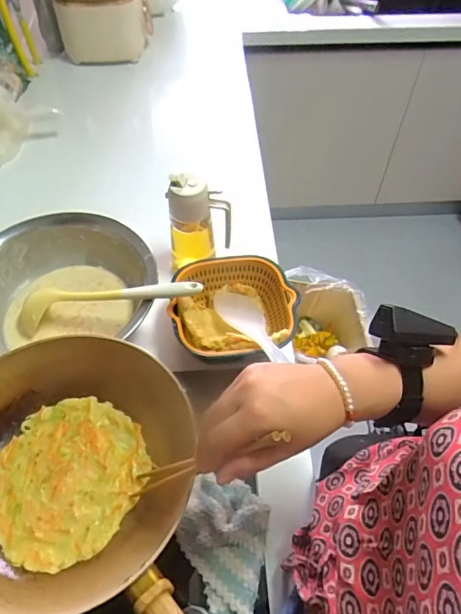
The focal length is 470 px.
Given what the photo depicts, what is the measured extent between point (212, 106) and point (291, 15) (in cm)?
35.1

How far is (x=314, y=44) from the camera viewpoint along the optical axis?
1.50 m

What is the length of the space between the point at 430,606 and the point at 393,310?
205 millimetres

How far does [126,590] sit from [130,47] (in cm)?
123.9

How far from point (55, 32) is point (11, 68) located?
176 millimetres

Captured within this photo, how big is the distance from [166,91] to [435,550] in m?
1.38

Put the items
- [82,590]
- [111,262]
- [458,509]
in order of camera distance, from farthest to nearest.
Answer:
[111,262] > [82,590] > [458,509]

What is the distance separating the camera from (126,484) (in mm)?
525

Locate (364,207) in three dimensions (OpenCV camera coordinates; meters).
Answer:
(0.602, -0.450, 2.119)

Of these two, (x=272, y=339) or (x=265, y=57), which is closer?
(x=272, y=339)

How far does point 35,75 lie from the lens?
1.17 metres

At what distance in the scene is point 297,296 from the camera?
2.269 ft

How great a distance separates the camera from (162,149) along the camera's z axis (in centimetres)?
149.2

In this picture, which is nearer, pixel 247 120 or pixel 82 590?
pixel 82 590

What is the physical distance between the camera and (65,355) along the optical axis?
0.56 m

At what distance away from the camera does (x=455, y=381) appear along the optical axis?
0.42m

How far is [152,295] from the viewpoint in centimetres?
65.8

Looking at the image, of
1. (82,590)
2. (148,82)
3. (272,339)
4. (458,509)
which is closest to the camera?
(458,509)

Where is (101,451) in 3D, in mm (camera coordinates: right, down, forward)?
(-149, 167, 544)

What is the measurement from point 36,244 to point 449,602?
720 mm

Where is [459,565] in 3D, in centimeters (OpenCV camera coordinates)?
(13.6, 15.3, 27.9)

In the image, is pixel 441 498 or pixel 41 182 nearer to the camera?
pixel 441 498

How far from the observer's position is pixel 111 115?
4.400 ft
